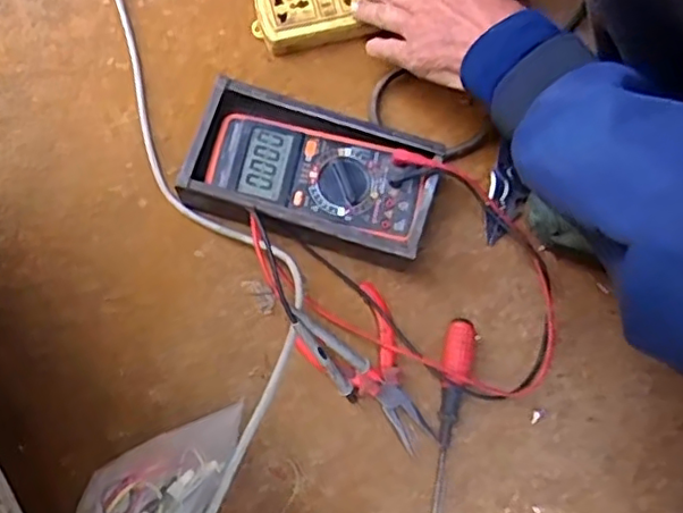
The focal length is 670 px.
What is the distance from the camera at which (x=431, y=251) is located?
24.33 inches

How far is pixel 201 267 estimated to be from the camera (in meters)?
0.588

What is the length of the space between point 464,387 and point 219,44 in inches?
15.56

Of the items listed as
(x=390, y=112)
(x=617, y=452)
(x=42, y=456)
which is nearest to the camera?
(x=42, y=456)

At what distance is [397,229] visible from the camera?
0.580m

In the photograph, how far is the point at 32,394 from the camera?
0.543 meters

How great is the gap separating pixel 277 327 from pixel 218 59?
0.269 metres

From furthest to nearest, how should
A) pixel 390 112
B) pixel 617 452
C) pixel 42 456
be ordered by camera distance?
pixel 390 112 > pixel 617 452 > pixel 42 456

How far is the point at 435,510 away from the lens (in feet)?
1.817

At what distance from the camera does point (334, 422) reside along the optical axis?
569 millimetres

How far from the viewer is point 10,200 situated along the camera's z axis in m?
0.590

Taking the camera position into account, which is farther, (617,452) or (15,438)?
(617,452)

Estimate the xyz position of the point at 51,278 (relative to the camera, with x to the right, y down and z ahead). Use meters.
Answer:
(-0.257, 0.020, 0.571)

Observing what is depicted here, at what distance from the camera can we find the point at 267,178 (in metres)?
0.578

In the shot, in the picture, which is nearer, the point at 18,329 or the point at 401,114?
the point at 18,329

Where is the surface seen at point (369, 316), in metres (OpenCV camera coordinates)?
(0.023, 0.052, 0.589)

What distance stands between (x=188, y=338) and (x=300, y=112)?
8.60 inches

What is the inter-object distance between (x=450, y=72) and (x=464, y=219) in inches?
5.75

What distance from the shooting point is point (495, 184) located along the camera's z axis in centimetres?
63.4

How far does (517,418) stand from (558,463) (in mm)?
48

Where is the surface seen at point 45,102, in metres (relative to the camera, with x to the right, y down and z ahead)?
(-0.284, -0.148, 0.621)

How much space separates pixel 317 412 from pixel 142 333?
0.167 meters

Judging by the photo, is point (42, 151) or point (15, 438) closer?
point (15, 438)
